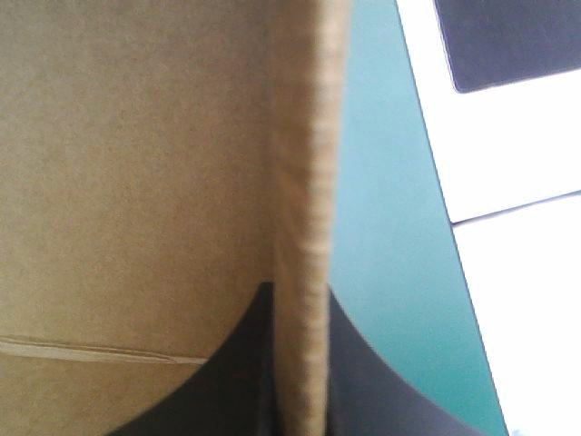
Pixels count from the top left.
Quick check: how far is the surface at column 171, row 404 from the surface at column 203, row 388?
0.6 centimeters.
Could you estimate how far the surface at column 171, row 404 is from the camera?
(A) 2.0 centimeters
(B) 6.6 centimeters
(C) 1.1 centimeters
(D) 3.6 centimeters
(B) 6.6 centimeters
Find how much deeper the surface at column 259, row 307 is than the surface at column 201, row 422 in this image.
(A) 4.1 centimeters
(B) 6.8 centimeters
(A) 4.1 centimeters
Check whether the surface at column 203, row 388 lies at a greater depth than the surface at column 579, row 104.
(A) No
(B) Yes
(A) No
